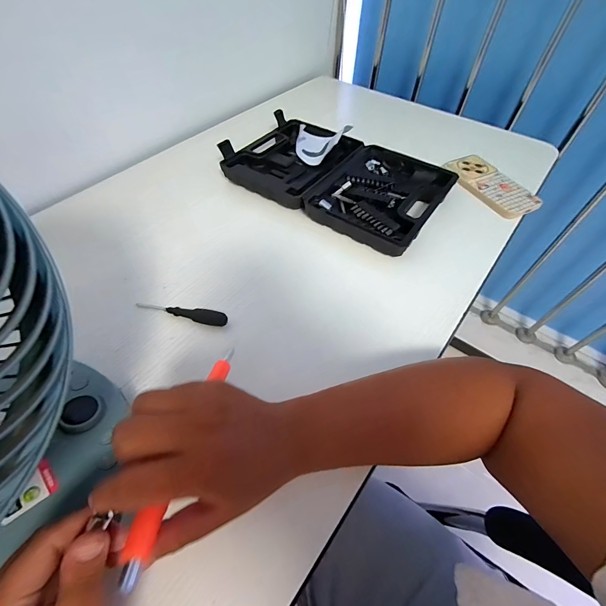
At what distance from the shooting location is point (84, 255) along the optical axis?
1.319 ft

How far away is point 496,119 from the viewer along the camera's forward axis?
2.453 ft

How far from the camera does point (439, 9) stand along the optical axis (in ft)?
2.276

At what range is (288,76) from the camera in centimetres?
90.3

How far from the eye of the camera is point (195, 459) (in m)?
0.170

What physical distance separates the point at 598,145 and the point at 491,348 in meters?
0.665

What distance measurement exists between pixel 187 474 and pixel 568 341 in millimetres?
1327

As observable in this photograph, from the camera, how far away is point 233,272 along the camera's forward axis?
42.5 cm

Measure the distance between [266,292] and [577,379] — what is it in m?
1.171

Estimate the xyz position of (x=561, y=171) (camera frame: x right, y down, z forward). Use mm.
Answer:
(676, -343, 817)

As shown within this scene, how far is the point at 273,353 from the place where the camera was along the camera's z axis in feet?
1.161

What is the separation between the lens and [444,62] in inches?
29.39

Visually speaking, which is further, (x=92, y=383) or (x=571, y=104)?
(x=571, y=104)

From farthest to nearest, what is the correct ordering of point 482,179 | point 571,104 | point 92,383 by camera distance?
point 571,104, point 482,179, point 92,383

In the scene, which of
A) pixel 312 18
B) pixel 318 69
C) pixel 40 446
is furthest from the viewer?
pixel 318 69

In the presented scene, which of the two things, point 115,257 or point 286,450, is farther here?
point 115,257

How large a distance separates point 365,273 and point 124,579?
0.369 m

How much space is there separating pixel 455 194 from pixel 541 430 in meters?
0.418

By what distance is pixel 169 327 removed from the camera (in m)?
0.363

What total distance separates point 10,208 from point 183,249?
1.021 ft

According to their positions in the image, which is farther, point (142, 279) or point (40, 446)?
point (142, 279)

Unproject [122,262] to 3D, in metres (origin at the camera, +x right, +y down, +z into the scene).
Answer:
(-0.243, -0.055, 0.421)

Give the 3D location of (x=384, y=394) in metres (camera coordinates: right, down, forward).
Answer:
(0.063, 0.071, 0.243)
